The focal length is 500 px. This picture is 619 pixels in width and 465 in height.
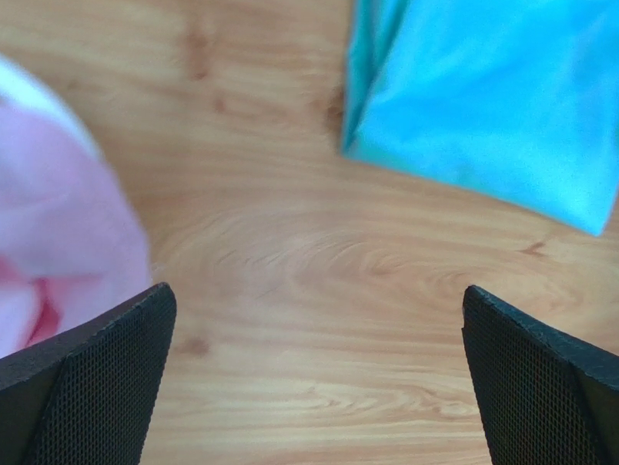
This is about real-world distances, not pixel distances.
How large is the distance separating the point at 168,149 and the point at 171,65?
0.149 feet

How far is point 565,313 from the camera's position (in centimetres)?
40.3

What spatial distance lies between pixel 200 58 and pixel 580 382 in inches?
10.14

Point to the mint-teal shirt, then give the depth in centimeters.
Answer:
(504, 76), 32.6 centimeters

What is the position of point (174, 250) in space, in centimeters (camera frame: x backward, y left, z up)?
(-28.7, 7.7, -1.0)

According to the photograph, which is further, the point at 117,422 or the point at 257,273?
the point at 257,273

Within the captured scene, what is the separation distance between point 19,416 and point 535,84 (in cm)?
34.6

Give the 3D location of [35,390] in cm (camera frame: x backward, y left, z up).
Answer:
(-7.7, 4.2, -2.4)

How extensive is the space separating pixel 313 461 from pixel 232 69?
255 mm

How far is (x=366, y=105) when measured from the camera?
0.992ft

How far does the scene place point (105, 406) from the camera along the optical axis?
0.335 ft

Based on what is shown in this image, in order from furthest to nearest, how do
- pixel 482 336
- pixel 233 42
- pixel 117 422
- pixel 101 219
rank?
pixel 233 42
pixel 101 219
pixel 482 336
pixel 117 422

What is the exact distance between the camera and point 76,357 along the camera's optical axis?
0.091 metres

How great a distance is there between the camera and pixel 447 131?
310 millimetres

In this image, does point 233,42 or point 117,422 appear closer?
point 117,422

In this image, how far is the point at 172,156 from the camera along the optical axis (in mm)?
281

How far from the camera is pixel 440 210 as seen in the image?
0.349m

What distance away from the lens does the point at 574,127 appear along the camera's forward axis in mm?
346
